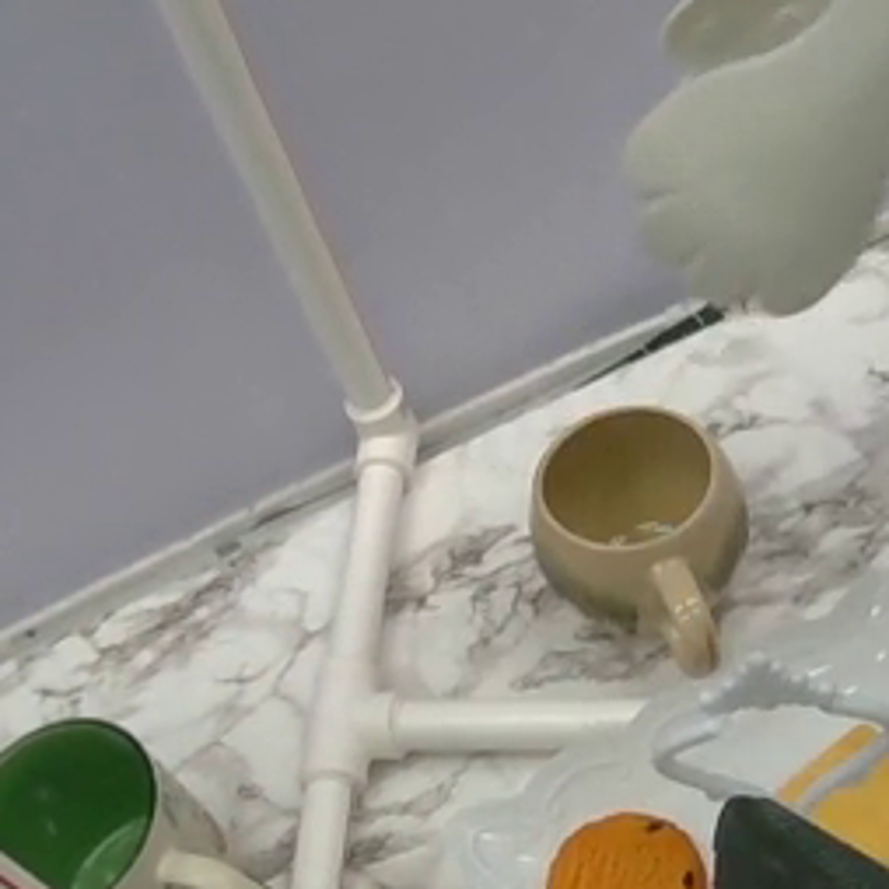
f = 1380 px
**Question:** If a printer prints this photo starting from its bottom edge, which of the tan mug @ column 642, row 502 or the green-lined mug @ column 71, row 799 gets printed first?
**Answer:** the green-lined mug

**Question:** Where, left or right, would the tan mug @ column 642, row 502 be in a top-bottom flipped copy of the picture?
**Answer:** right

**Question:** After rotating this photo by 360 degrees, is the green-lined mug @ column 71, row 799 to the left or right of the tan mug @ column 642, row 502?
**Answer:** left

